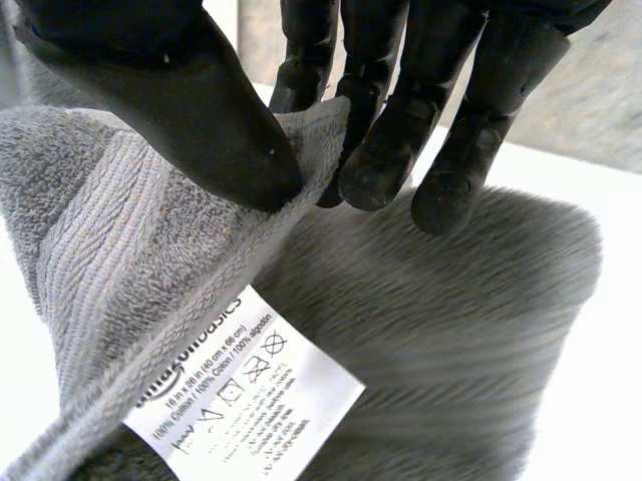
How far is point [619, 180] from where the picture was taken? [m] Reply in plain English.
Its depth is about 0.533 m.

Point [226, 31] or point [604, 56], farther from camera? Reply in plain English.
My answer is point [226, 31].

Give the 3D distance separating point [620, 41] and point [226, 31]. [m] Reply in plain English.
approx 0.726 m

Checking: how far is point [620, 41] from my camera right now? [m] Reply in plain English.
0.529 m from the camera.

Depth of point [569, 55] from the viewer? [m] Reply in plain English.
It's roughly 0.566 m from the lens.

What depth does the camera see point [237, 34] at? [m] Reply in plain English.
About 0.900 m.

